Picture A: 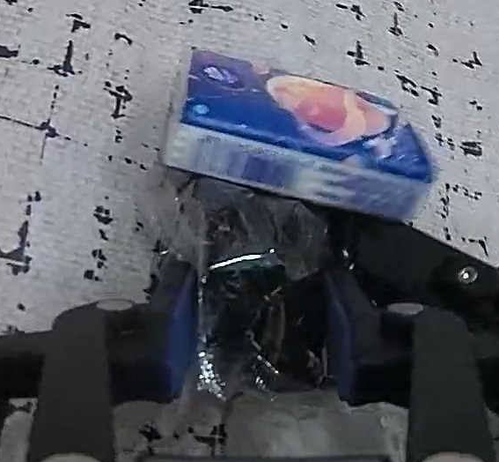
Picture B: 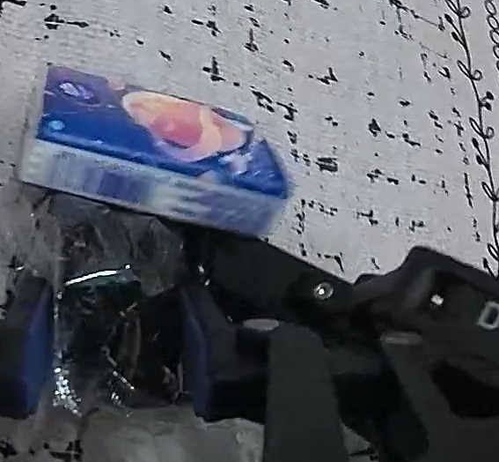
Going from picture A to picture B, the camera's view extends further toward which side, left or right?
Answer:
right
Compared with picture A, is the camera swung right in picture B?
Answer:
yes
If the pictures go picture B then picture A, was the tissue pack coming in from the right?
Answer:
no
